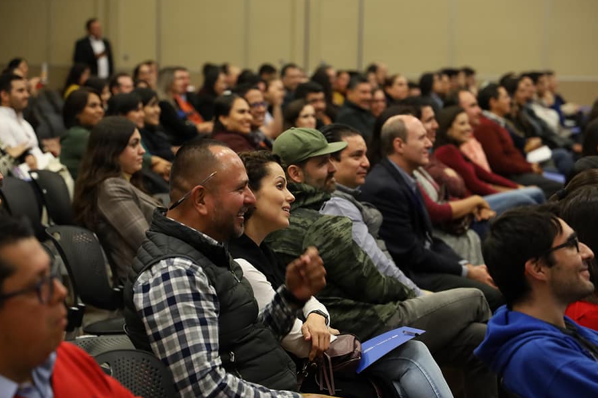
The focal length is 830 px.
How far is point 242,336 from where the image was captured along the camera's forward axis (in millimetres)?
2192

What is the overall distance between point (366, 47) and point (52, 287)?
11.6m

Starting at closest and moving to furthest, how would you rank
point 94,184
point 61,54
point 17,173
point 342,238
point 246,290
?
point 246,290, point 342,238, point 94,184, point 17,173, point 61,54

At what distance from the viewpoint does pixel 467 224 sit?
4696 millimetres

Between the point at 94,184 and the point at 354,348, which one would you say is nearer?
the point at 354,348

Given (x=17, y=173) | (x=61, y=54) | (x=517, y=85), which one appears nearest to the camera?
(x=17, y=173)

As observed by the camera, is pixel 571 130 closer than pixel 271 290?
No

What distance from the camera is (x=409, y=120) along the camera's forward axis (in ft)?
14.3

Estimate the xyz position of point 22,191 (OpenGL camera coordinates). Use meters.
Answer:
(-1.33, 0.03, -3.99)

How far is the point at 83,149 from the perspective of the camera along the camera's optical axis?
4.86 metres

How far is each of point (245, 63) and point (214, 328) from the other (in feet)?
35.0

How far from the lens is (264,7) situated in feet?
40.6

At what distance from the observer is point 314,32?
40.9 feet

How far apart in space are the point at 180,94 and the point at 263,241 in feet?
18.8

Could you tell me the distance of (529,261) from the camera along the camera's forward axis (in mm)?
2161

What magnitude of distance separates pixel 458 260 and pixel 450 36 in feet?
29.5

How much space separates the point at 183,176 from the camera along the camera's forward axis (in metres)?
2.36

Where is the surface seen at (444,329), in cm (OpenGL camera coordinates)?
(55, -49, -313)

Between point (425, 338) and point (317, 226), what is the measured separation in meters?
0.62

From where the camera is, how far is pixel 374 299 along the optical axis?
3.02 m

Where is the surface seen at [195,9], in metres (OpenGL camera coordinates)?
(-1.53, 2.81, -12.30)

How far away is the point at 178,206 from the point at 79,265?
1138mm

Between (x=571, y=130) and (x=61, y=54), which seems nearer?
(x=571, y=130)
